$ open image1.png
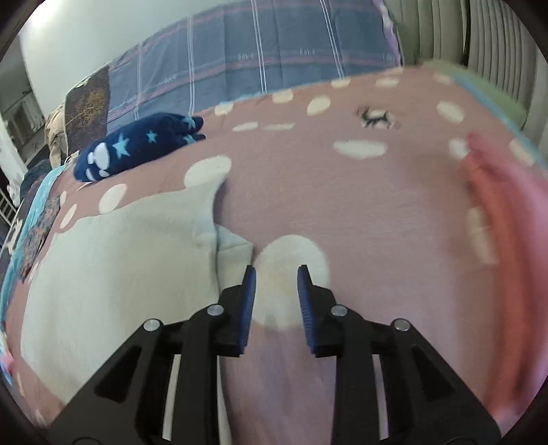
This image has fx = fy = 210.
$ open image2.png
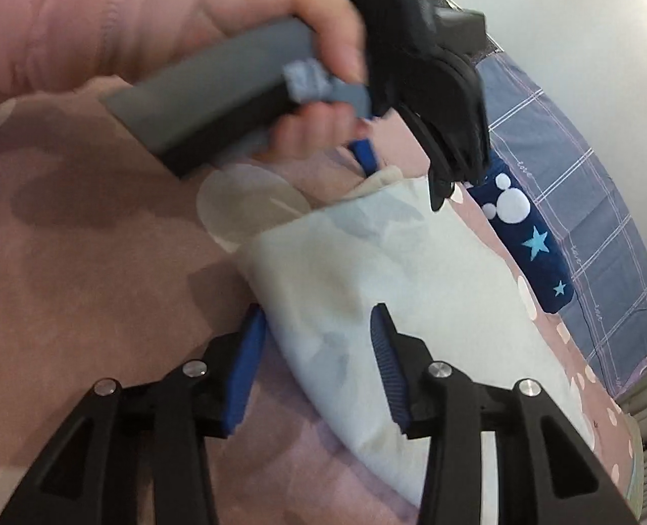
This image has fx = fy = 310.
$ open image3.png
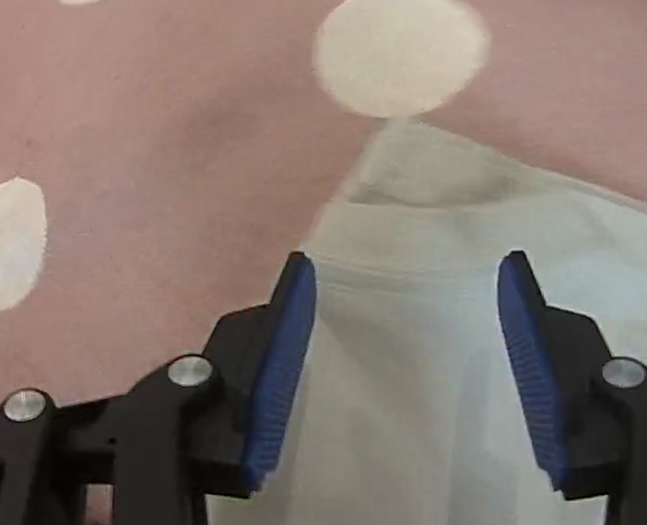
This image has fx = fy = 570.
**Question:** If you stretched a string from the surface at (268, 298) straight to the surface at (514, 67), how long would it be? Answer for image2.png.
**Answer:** about 135.1 cm

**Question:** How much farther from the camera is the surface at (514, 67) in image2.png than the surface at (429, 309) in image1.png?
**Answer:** 78.9 cm

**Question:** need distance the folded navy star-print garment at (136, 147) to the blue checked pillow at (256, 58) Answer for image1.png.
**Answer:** about 63.0 cm

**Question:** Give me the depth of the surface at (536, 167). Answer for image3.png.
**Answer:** about 18.1 cm

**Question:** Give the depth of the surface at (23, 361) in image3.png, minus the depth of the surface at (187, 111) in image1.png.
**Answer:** -55.7 cm

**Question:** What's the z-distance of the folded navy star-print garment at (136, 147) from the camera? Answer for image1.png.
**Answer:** about 35.6 cm

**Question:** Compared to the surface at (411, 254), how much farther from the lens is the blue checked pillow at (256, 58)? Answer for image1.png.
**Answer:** about 54.8 cm

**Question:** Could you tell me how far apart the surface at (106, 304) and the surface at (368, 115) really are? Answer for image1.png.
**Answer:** about 53.4 cm

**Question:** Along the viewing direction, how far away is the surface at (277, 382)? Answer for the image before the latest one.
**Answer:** about 11.7 cm

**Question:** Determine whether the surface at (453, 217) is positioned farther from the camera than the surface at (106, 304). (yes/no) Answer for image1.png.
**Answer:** no

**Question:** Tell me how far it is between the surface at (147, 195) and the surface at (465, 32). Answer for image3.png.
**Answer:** about 14.3 cm

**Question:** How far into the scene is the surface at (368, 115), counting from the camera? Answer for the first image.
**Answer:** about 37.1 cm

